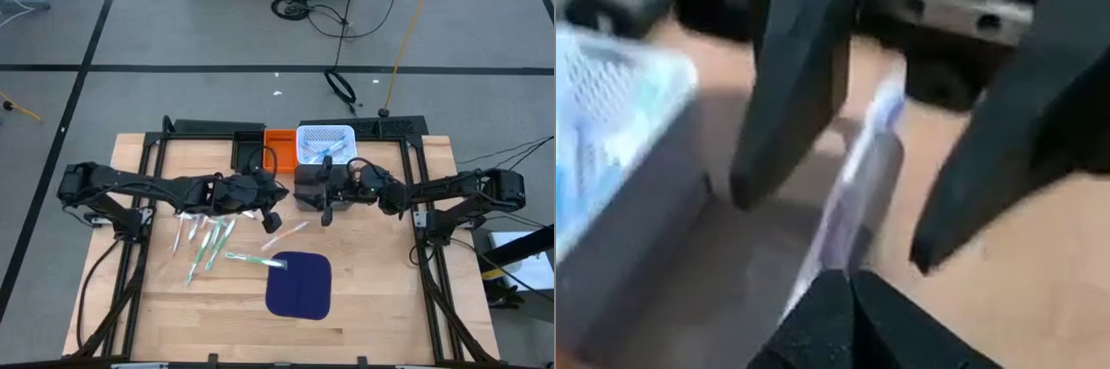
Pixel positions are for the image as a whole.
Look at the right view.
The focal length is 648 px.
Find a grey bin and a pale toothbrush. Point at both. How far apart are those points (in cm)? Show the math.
Grey bin: pixel (660, 274), depth ~ 40.4 cm
Pale toothbrush: pixel (847, 196), depth ~ 35.4 cm
Gap across the image ~ 12.3 cm
Depth gap = 40.4 - 35.4 = 5.0 cm
Total distance = sqrt(gap across the image**2 + depth gap**2) = sqrt(12.3**2 + 5.0**2) = 13.3 cm
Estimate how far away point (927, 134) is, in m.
0.481
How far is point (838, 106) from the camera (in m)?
0.170
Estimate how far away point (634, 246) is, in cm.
37.6
